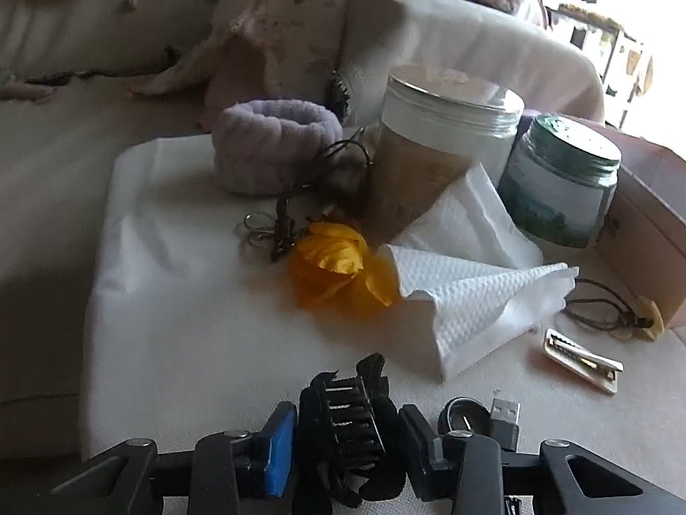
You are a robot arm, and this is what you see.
Operator: Relative to the pink box at <674, 238>, is the camera's pointing error a rightward one?
Robot: no
Operator: If you cut out the purple fluffy scrunchie and the green-lidded painted jar and pasted them in a row keeping their left-to-right order, which would be leftmost, the purple fluffy scrunchie or the green-lidded painted jar?
Robot: the purple fluffy scrunchie
Operator: If you numbered the green-lidded painted jar and the purple fluffy scrunchie from left to right, which would get number 1: the purple fluffy scrunchie or the green-lidded painted jar?
Robot: the purple fluffy scrunchie
